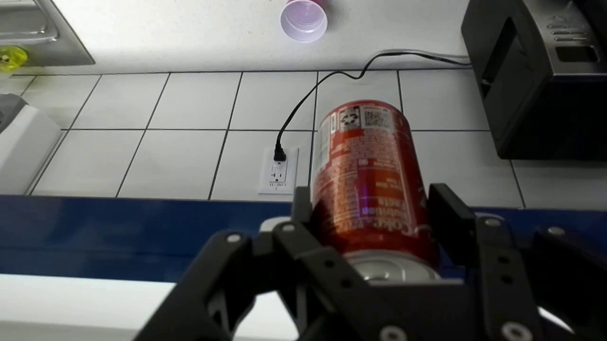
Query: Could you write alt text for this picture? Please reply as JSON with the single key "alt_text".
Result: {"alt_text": "A black gripper holding a red can in front of a white tiled wall with a power outlet and a countertop."}
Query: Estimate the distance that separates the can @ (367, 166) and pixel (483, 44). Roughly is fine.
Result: 63 cm
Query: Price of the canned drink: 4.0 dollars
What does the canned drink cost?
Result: 4.0 dollars
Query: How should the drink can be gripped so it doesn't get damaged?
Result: Hold it firmly but gently around the sides, without squeezing hard enough to dent the thin metal.
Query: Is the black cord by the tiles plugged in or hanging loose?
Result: Plugged into the outlet
